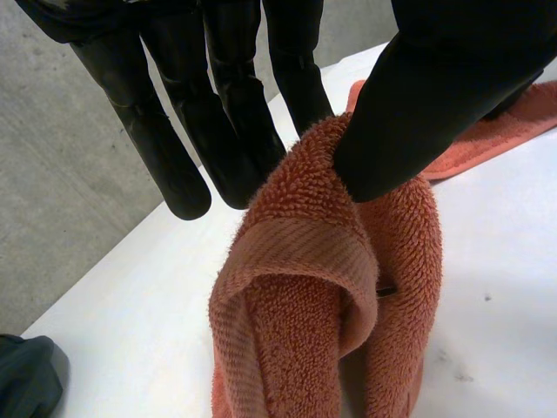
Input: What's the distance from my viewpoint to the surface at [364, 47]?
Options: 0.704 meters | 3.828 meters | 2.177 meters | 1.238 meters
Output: 1.238 meters
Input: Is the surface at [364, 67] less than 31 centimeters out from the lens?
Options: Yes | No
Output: No
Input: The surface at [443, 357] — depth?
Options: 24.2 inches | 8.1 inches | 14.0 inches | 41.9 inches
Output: 8.1 inches
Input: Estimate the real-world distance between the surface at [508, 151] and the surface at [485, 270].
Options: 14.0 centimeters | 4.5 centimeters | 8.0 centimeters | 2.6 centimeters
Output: 14.0 centimeters
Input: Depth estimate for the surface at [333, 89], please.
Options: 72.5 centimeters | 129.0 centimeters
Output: 72.5 centimeters
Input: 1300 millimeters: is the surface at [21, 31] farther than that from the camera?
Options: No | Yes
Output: No
